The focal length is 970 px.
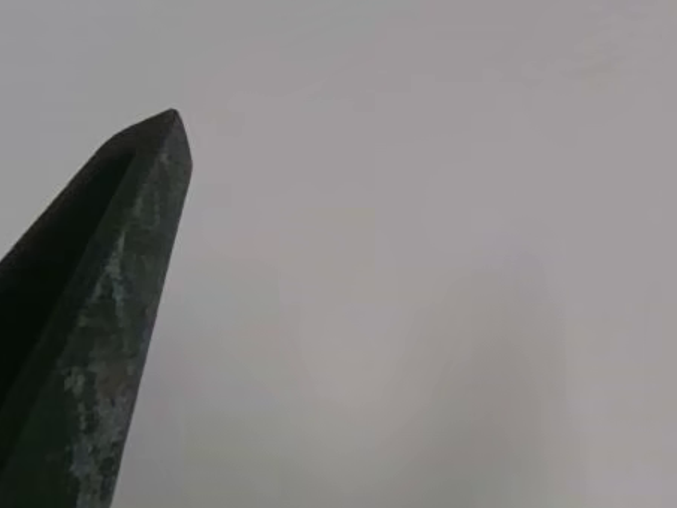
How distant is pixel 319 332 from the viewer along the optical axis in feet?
1.010

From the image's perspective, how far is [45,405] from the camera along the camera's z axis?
0.084m

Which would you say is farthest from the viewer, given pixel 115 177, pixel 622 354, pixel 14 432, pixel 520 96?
pixel 520 96

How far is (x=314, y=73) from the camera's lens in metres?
0.345

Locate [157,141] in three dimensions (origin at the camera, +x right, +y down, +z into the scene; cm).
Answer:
(-2.1, -1.3, 11.6)

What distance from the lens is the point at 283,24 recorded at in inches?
14.11

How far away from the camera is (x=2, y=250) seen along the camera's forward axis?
1.195 feet

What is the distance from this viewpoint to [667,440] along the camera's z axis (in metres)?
0.259

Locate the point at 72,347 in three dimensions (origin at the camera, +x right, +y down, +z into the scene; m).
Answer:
(-0.023, 0.008, 0.090)

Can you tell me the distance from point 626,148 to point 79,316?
0.770 feet

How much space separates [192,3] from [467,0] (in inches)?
4.35

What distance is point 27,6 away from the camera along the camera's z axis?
40.8cm

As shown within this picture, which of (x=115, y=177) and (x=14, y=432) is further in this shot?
(x=115, y=177)

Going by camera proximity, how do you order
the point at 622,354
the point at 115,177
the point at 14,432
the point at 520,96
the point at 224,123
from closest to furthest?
the point at 14,432, the point at 115,177, the point at 622,354, the point at 520,96, the point at 224,123

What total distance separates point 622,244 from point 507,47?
83 mm

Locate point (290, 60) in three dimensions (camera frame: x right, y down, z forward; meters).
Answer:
(-0.016, -0.071, 0.351)

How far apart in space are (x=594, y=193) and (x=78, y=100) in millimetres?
201

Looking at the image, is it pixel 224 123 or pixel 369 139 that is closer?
pixel 369 139

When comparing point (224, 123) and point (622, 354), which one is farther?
point (224, 123)

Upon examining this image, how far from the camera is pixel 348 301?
1.010 feet

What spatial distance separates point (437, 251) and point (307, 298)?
0.044 metres

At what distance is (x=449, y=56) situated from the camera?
32.8cm

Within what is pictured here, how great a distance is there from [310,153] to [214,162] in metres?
0.036
